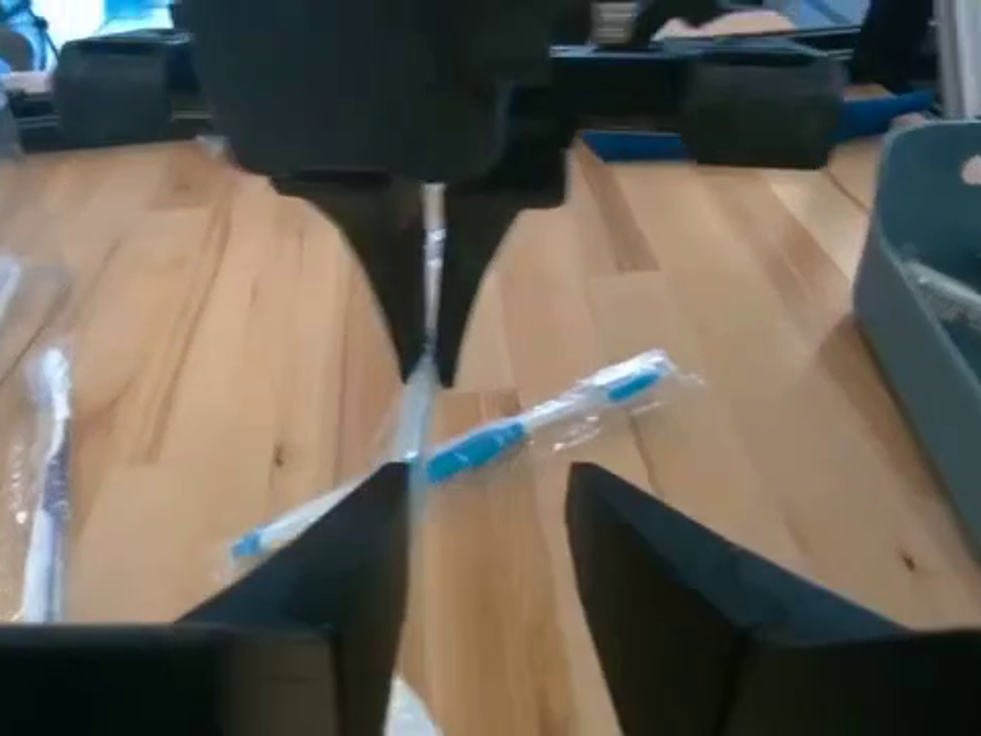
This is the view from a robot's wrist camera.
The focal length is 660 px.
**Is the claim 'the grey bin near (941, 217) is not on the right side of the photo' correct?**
no

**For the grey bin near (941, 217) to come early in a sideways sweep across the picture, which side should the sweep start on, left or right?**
right

